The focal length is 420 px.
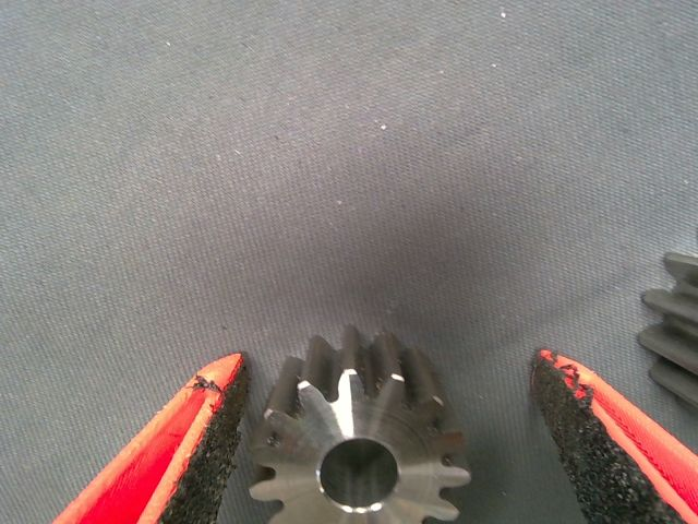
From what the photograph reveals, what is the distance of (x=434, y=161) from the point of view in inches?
3.66

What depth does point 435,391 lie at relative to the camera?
0.262 feet

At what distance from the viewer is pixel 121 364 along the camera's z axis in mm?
98

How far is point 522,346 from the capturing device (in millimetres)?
100

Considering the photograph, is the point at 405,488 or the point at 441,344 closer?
the point at 405,488

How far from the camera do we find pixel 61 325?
0.097 metres

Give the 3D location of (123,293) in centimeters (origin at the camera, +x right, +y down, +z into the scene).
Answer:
(-5.3, 0.8, 9.6)

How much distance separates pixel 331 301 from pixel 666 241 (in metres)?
0.080

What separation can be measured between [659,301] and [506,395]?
0.041 m

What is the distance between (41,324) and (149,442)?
5.4 cm

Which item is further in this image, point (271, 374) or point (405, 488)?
point (271, 374)

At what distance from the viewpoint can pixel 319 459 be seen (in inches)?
3.04

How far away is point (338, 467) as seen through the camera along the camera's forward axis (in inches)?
3.23

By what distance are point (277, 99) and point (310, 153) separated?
1.3 centimetres

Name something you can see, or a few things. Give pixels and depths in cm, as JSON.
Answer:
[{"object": "smaller gear", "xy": [361, 459], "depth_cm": 8.3}, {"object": "larger gear", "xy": [674, 328], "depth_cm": 9.6}]

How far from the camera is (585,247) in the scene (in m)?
0.097

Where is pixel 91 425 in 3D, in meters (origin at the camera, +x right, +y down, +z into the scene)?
(-0.064, 0.041, 0.101)
